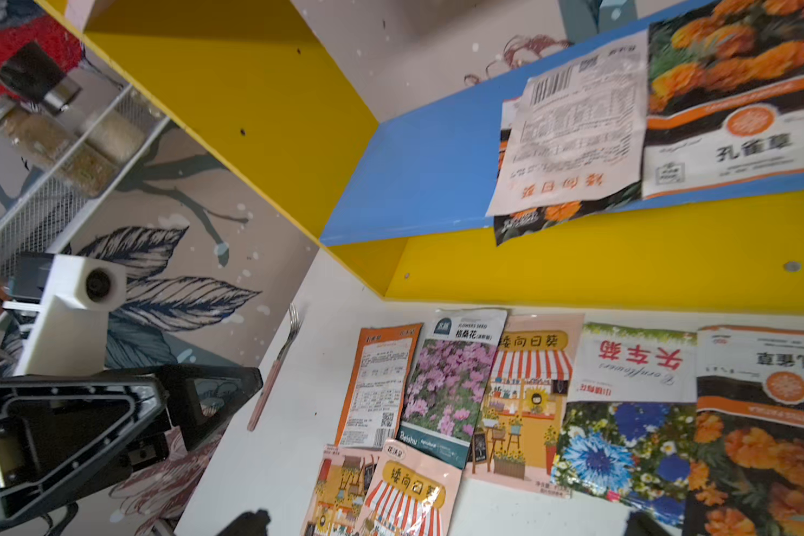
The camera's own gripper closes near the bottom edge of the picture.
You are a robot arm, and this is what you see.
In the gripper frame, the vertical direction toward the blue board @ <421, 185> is up.
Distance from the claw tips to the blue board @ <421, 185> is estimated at 13.9 inches.
